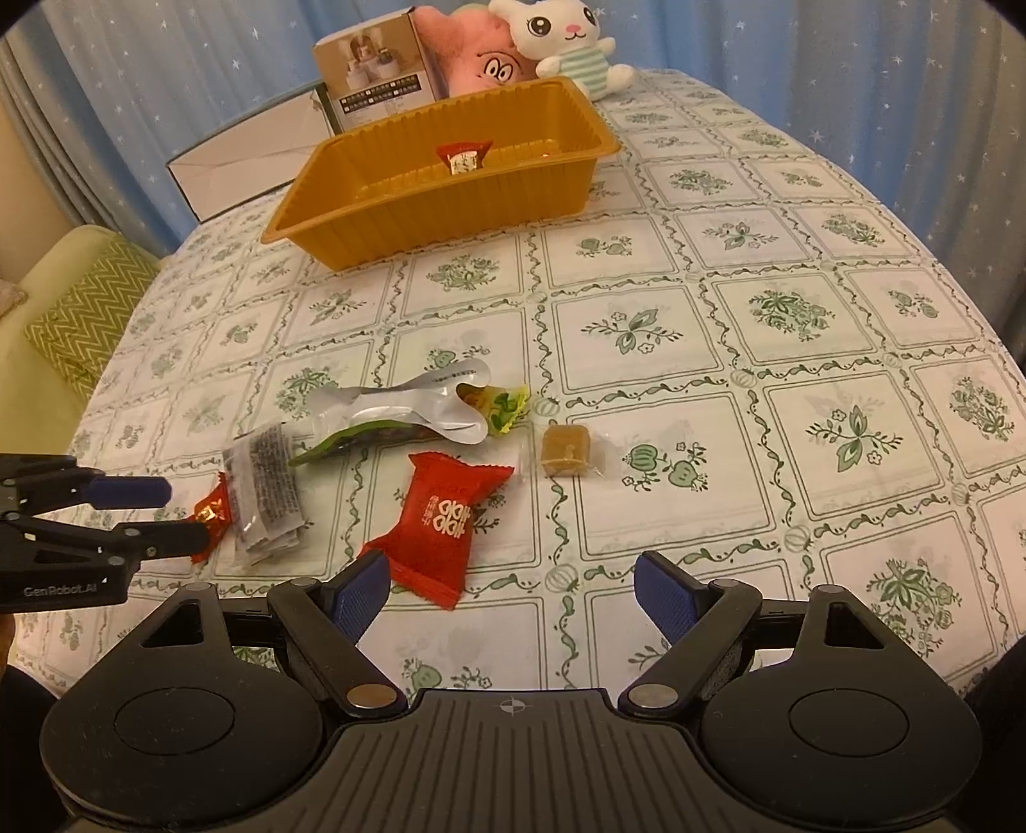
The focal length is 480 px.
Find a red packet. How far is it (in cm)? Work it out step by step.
Location: (443, 525)
Endpoints: (404, 588), (459, 461)
Size in the image = √((459 - 404)² + (588 - 461)²) = 138 px
Real size ≈ 6.0 cm
Distance = focal length · real size / size in the image = 480 · 6.0 / 138 = 20.9 cm
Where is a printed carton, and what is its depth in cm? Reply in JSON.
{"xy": [379, 70], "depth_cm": 45.9}
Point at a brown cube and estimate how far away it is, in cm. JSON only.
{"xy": [565, 448], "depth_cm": 21.0}
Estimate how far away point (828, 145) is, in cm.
61.5
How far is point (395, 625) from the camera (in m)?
0.192
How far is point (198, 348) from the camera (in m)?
0.363
